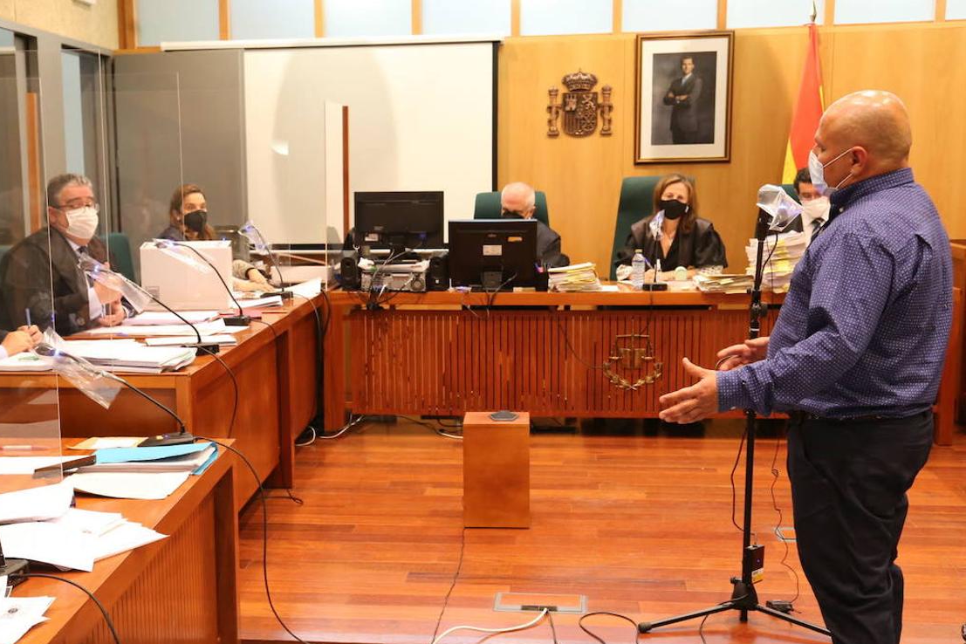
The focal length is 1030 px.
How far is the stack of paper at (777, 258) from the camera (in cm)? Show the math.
Edge pixels: (745, 248), (806, 248)
True size ≈ 26.7 cm
Size in the image = 806 - 745 = 61 px
Distance = focal length * true size / size in the image = 1030 * 26.7 / 61 = 450.8 cm
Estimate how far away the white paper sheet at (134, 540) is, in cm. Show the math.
Edge pixels: (95, 558), (165, 535)
True size ≈ 12.6 cm
Size in the image = sqrt((165 - 95)^2 + (558 - 535)^2) = 74 px
Distance = focal length * true size / size in the image = 1030 * 12.6 / 74 = 175.4 cm
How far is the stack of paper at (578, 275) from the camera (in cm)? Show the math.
Edge pixels: (548, 283), (599, 278)
True size ≈ 23.1 cm
Size in the image = sqrt((599 - 548)^2 + (283 - 278)^2) = 51 px
Distance = focal length * true size / size in the image = 1030 * 23.1 / 51 = 466.5 cm
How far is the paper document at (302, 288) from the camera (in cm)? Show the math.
Edge pixels: (286, 290), (322, 279)
True size ≈ 17.4 cm
Size in the image = sqrt((322 - 286)^2 + (290 - 279)^2) = 38 px
Distance = focal length * true size / size in the image = 1030 * 17.4 / 38 = 471.6 cm
